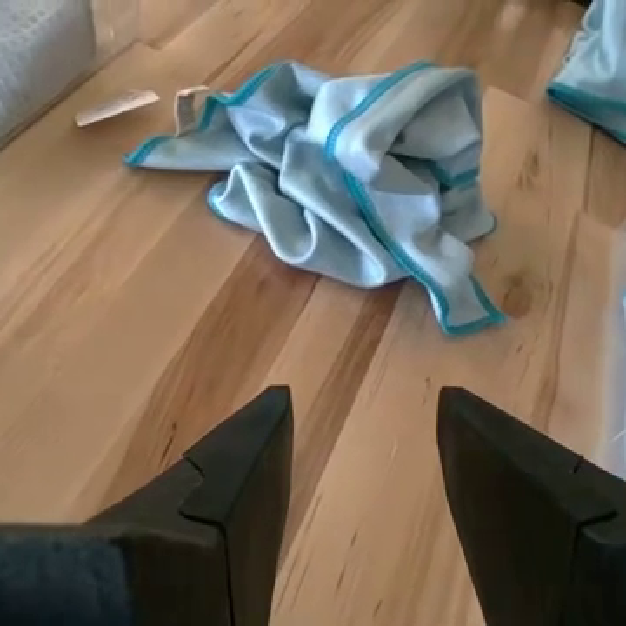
In gripper-forward terms, how far away is the limp teal-edged microfiber towel @ (345, 153) from the tips? -> 0.203 m.
In the wrist-mounted camera's picture, how far above or below the tool's aim does the limp teal-edged microfiber towel @ (345, 153) appear? -> 0.036 m up.
What two moves in the plane normal to the approach direction would put the TCP in line with the small white tag @ (133, 101)? -> 0.127 m to the left, then 0.063 m up.
